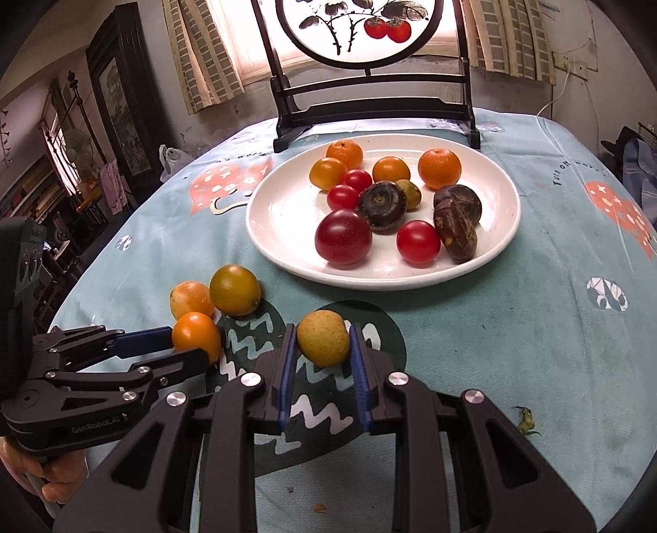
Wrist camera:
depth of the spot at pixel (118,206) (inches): 54.9
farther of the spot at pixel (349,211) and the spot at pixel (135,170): spot at pixel (135,170)
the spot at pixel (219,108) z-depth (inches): 42.4
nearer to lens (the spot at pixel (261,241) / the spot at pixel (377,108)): spot at pixel (261,241)
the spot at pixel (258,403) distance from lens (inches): 2.8
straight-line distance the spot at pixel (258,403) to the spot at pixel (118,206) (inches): 82.7
